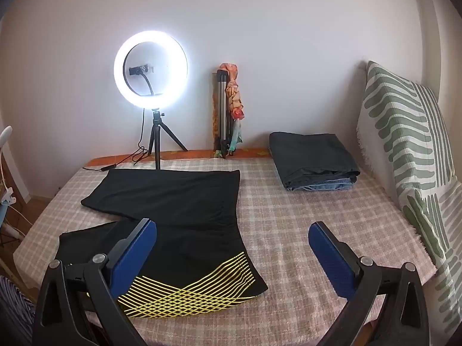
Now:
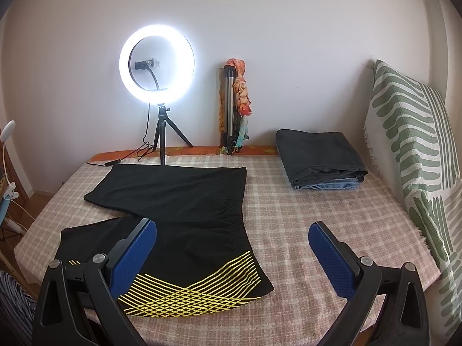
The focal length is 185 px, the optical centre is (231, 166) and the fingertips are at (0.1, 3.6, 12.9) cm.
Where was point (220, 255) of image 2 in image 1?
[215, 256]
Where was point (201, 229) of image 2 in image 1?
[196, 231]
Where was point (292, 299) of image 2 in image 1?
[286, 298]
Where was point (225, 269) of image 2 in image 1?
[220, 270]
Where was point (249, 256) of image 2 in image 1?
[243, 257]
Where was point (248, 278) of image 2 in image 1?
[243, 278]
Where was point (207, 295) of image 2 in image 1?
[203, 295]
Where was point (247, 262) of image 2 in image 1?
[241, 262]
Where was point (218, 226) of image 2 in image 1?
[213, 228]
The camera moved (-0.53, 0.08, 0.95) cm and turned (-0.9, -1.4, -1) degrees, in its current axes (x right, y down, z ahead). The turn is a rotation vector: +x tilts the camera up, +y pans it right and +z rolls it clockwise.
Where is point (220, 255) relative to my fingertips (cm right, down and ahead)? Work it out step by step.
Match in image 1: (215, 256)
Lens distortion: small
Corrected for the turn = (215, 256) rotated by (0.9, 1.4, 1) degrees = (218, 252)
Parallax in y = 252 − 255 = -3 px, too small to triangulate
Depth by eye ≈ 31.5 cm
Right of the camera ≈ -2.0 cm
Down from the camera ≈ 16.5 cm
Offset = (right, down, depth) − fingertips = (-2.0, 16.5, 31.5) − (0.1, 3.6, 12.9) = (-2.1, 12.9, 18.6) cm
Between the fingers? no
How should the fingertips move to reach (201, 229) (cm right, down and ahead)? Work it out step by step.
Match in image 1: (196, 231)
Lens distortion: small
Corrected for the turn = (196, 231) rotated by (0.9, 1.4, 1) degrees = (200, 227)
Parallax in y = 227 − 229 = -2 px, too small to triangulate
Depth by eye ≈ 36.9 cm
Right of the camera ≈ -6.3 cm
Down from the camera ≈ 13.3 cm
Offset = (right, down, depth) − fingertips = (-6.3, 13.3, 36.9) − (0.1, 3.6, 12.9) = (-6.4, 9.7, 24.0) cm
Between the fingers? no
